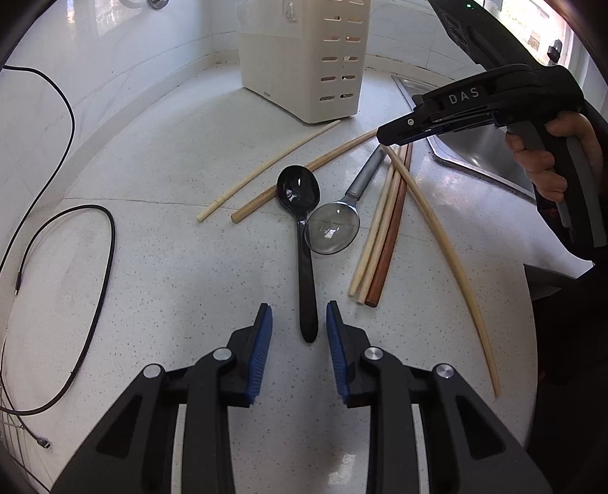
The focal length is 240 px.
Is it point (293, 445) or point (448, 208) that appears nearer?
point (293, 445)

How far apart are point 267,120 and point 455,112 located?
0.210 meters

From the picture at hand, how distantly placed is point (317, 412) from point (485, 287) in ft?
0.489

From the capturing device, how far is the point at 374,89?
1.131ft

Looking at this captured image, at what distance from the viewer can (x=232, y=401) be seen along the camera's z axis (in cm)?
6.1

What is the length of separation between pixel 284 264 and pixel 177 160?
0.170m

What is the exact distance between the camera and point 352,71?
0.200m

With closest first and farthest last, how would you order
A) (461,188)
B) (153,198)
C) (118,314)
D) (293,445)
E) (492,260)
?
(293,445) → (118,314) → (492,260) → (153,198) → (461,188)

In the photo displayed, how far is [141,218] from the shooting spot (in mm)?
167

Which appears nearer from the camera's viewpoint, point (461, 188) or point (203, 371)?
point (203, 371)

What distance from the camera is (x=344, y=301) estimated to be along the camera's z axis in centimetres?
13.5

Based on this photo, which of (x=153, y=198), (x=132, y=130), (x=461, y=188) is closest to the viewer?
(x=153, y=198)

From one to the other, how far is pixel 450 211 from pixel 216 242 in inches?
7.65

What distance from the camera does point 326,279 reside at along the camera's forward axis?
0.142 meters

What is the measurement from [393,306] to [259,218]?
4.32 inches

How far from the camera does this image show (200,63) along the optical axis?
42.7cm

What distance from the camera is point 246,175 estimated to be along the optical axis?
19.3cm

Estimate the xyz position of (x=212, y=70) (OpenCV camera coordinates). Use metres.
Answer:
(-0.224, -0.441, 0.431)

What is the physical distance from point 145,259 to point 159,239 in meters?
0.019

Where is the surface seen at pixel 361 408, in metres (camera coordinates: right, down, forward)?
(0.031, 0.085, 0.101)

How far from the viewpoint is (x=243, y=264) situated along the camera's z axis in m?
0.146

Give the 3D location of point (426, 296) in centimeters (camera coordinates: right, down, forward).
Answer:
(8.0, 3.2, 13.6)

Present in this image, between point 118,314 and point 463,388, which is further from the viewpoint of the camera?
point 118,314
